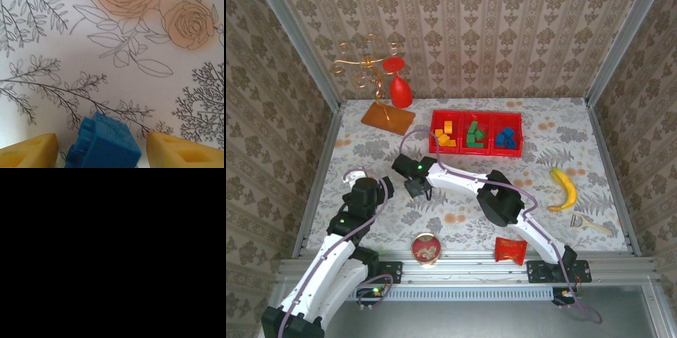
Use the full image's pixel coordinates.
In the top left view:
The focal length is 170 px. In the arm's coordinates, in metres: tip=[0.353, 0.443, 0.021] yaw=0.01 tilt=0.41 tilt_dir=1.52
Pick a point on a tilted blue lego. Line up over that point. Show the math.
Tilted blue lego: at (99, 150)
Where the gripper would land: (102, 141)
Gap right in the picture ≈ -0.002 m
Gap up in the picture ≈ 0.007 m (as if seen from straight overhead; perspective puts the point's pixel below the landing spot)
Picture right, in the arm's axes = (cos(yaw), sin(yaw)) = (cos(0.01), sin(0.01)) = (1.000, 0.010)
Picture up, in the arm's axes = (-sin(yaw), cos(yaw)) = (-0.010, 1.000)
Move = gap right · picture right + gap up · picture up = -0.002 · (1.000, 0.010) + 0.007 · (-0.010, 1.000) = (-0.002, 0.007) m
New position = tip + move = (0.353, 0.443) + (-0.002, 0.007) = (0.351, 0.450) m
Length of the move = √((-0.002)² + 0.007²) = 0.007 m
Lined up before the move (within 0.02 m)? 0.007 < 0.02, so yes
